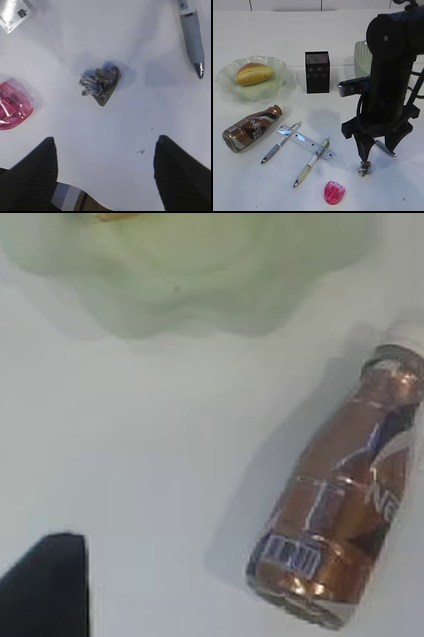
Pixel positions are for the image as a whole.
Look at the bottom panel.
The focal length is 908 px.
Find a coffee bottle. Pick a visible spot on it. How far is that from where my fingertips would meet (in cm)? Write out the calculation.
Where the fingertips would meet: at (274, 597), depth ≈ 12.0 cm
Coffee bottle: at (339, 488), depth ≈ 44.7 cm
Ahead = object depth − fingertip depth = 44.7 − 12.0 = 32.7 cm
Right of the fingertips ≈ 3.8 cm
Down from the fingertips ≈ 3.3 cm
Distance = √(ahead² + right² + down²) = √(32.7² + 3.8² + 3.3²) = 33.1 cm
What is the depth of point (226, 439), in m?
0.510
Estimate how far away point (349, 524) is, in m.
0.441
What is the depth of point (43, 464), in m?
0.502
